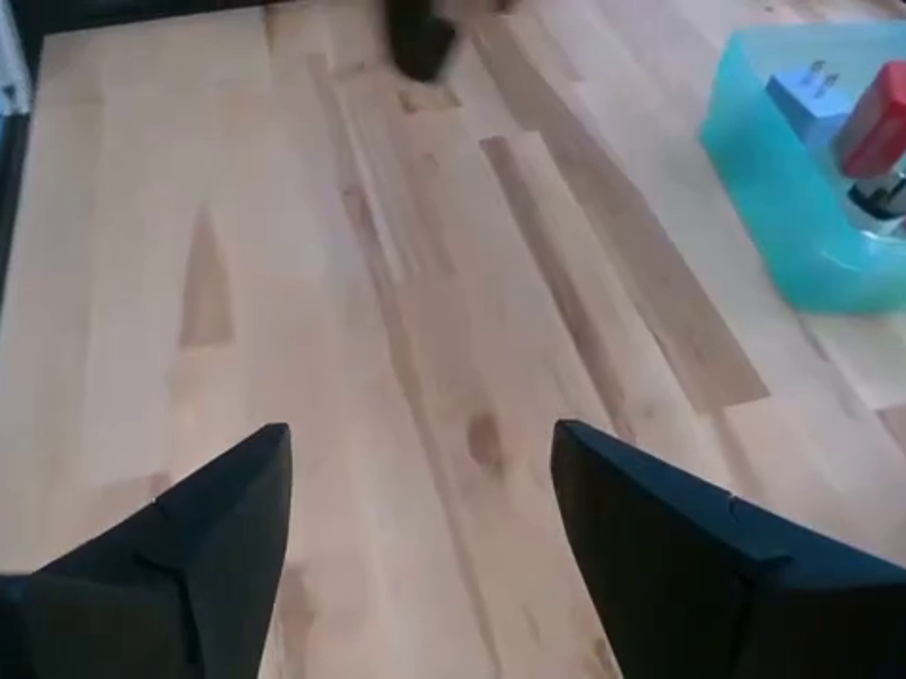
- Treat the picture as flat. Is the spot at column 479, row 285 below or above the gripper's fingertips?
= above
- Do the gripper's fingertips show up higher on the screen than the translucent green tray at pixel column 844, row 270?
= no
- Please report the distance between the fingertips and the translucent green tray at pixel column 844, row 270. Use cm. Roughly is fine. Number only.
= 32
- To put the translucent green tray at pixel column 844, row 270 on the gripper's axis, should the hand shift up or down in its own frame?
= down
